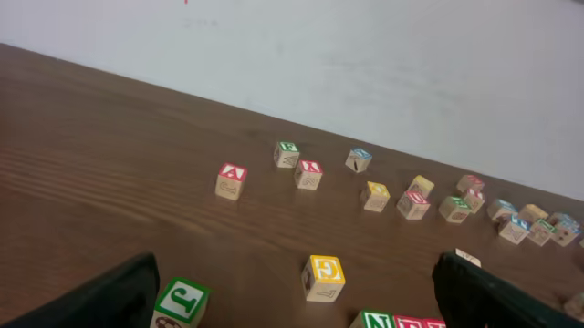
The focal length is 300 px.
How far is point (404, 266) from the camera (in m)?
0.358
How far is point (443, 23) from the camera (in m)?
0.530
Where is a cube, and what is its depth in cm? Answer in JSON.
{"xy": [323, 277], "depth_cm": 27.2}
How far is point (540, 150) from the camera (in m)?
0.656
